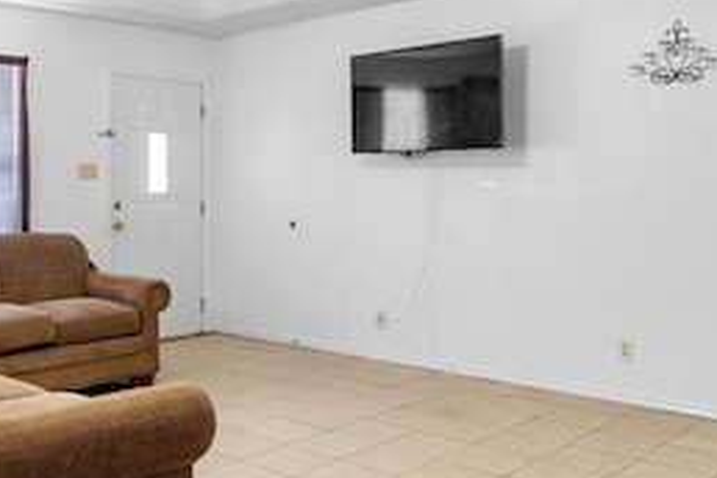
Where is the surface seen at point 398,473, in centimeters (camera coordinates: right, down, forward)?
(15, 102, 381)

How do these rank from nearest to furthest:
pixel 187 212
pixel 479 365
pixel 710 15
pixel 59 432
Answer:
pixel 59 432, pixel 710 15, pixel 479 365, pixel 187 212

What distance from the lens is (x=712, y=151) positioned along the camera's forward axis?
15.8ft

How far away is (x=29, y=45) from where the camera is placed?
218 inches

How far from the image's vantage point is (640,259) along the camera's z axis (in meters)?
5.07

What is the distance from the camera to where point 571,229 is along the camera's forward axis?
5294 mm

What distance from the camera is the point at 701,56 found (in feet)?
15.8

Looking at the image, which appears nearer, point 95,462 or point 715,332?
point 95,462

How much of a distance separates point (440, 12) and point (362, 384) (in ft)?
8.30

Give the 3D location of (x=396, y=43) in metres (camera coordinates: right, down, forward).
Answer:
(0.24, -1.39, 5.95)

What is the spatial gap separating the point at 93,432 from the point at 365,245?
418 cm

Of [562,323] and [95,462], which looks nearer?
[95,462]

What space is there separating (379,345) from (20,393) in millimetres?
3607

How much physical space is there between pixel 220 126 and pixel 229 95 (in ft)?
0.89

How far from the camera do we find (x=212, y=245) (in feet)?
22.9

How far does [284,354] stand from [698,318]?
2773 millimetres

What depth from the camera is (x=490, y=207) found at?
5.59 metres

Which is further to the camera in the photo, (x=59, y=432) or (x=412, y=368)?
(x=412, y=368)

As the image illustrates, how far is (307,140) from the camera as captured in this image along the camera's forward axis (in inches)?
255

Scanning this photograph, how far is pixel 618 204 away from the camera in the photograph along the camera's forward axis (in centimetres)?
512

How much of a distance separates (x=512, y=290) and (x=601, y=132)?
1.12 metres

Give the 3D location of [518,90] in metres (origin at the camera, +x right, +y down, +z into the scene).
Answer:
(0.97, -0.94, 5.43)

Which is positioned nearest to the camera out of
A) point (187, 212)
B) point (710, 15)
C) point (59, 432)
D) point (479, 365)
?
point (59, 432)
